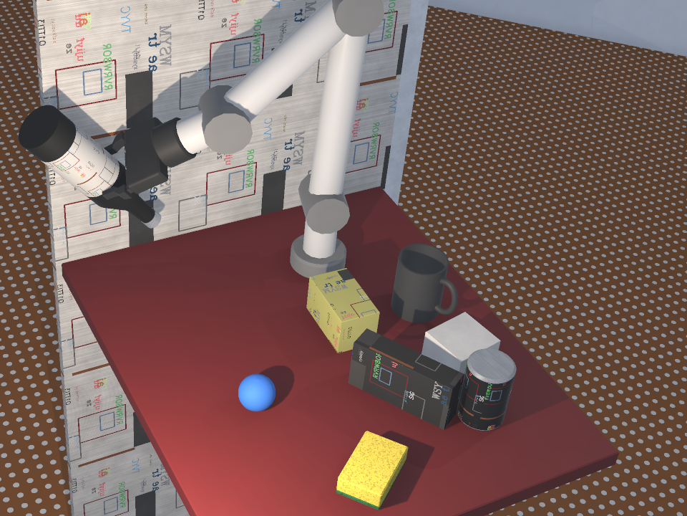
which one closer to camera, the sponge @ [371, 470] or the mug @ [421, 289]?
sponge
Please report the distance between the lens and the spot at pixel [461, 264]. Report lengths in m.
3.54
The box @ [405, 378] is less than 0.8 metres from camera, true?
no
